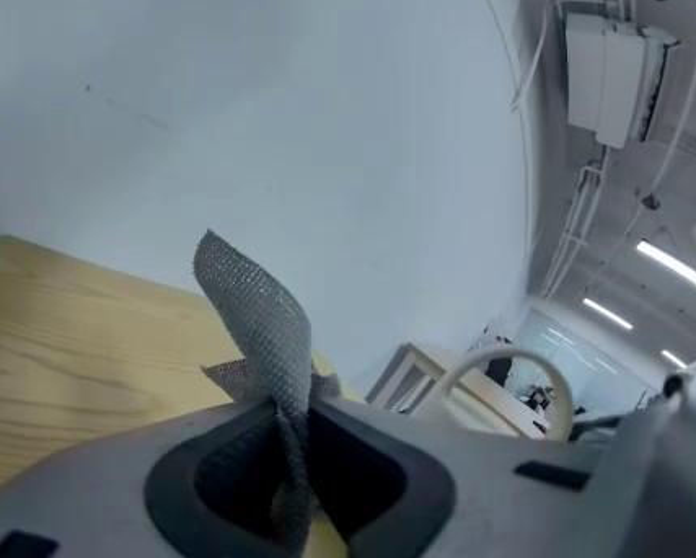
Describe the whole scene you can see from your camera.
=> Your gripper is holding a piece of grey, mesh-like fabric near a wooden surface, with a pale wall behind it. The view is tilted, and on the right an indoor room stretches away with bright strip lights, pipes and a white unit up by the ceiling.
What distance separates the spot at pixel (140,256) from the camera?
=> 30.2 cm
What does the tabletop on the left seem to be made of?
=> Light-coloured wood
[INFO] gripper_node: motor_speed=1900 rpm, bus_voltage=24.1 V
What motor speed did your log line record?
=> The log line recorded a motor speed of 1900 rpm.
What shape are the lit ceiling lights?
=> Long, straight bars
